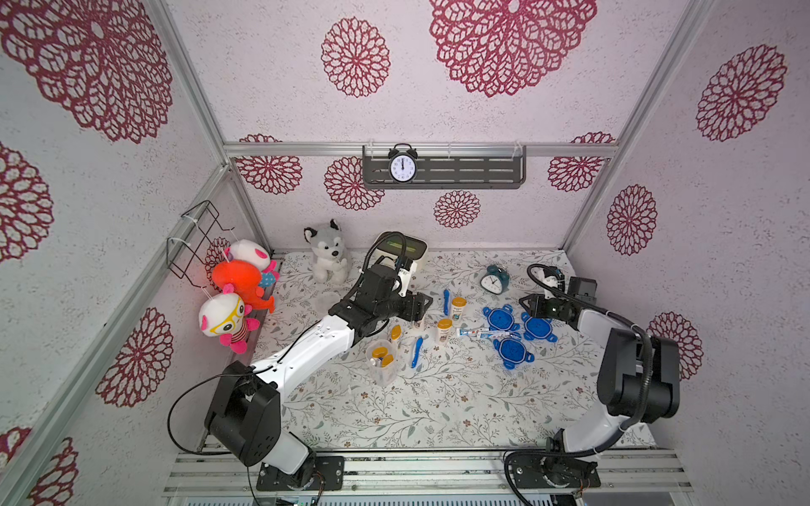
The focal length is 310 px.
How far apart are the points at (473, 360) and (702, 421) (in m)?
0.530
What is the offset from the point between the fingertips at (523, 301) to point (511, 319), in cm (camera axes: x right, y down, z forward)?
-1.7, 6.4, 5.6
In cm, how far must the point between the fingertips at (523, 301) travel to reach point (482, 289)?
16.8
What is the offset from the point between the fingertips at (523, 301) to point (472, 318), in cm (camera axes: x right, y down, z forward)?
-14.6, 6.2, 6.8
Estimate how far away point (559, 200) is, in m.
1.125
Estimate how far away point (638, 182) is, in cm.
91.0
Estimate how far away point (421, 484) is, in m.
0.747
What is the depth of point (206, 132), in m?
0.881
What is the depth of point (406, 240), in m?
1.181
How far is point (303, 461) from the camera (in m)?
0.644
